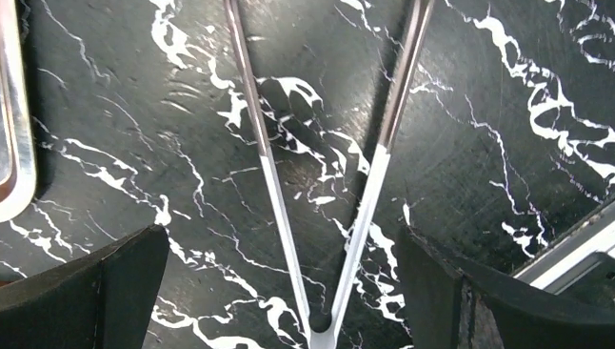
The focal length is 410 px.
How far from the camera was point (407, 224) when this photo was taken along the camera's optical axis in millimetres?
270

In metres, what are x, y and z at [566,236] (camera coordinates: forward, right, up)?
(0.279, 0.175, -0.042)

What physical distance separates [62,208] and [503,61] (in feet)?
0.92

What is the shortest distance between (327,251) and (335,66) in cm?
11.8

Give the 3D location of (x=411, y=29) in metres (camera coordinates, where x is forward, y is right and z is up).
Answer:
(0.233, 0.058, 0.081)

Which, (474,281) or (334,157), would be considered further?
(334,157)

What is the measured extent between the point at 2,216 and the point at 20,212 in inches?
0.47

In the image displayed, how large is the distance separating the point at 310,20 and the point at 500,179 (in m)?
0.15

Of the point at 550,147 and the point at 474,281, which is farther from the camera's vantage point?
the point at 550,147

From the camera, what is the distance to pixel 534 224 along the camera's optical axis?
0.902 ft

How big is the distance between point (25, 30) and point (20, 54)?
0.01 meters

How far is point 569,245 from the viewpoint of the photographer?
0.920 ft

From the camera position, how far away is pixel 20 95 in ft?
0.73

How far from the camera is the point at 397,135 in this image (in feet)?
0.82

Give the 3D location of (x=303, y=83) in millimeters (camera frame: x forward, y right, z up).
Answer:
(239, -3, 52)

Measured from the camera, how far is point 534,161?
0.857 ft

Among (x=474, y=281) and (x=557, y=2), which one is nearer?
(x=474, y=281)

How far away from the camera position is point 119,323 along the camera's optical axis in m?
0.11

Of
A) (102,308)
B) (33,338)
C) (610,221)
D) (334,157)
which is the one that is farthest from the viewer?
(610,221)

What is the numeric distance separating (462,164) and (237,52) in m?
0.15

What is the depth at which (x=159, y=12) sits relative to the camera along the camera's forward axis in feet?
0.73

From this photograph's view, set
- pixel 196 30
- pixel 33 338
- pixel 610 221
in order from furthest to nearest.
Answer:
pixel 610 221 → pixel 196 30 → pixel 33 338

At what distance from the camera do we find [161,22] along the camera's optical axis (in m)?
0.23
